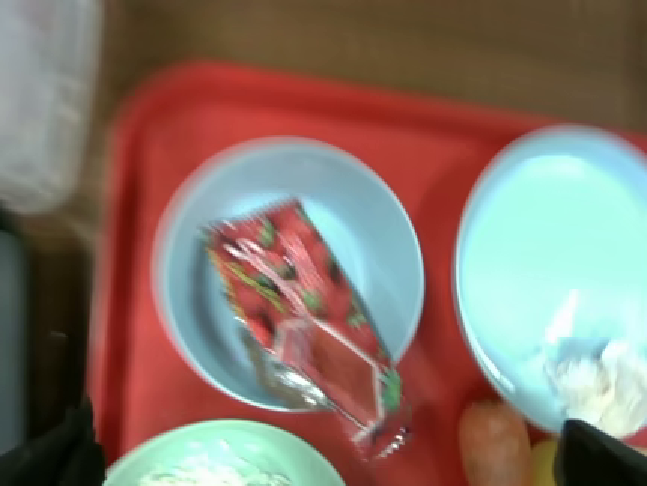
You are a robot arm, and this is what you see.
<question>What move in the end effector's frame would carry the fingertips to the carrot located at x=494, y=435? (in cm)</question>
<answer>8.5cm right, then 11.2cm down, then 11.6cm forward.</answer>
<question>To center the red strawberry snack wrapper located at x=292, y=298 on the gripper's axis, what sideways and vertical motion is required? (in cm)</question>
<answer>1.7cm left, then 4.3cm down.</answer>
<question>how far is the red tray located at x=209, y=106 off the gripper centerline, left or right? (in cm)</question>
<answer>6.4cm left.</answer>
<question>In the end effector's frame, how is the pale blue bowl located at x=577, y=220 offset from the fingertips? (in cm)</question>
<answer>16.0cm right, then 3.6cm down, then 22.7cm forward.</answer>
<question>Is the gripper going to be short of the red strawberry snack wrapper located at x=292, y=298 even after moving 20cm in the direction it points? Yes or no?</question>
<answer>No.</answer>
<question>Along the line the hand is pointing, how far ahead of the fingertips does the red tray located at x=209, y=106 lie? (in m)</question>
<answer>0.203m.</answer>
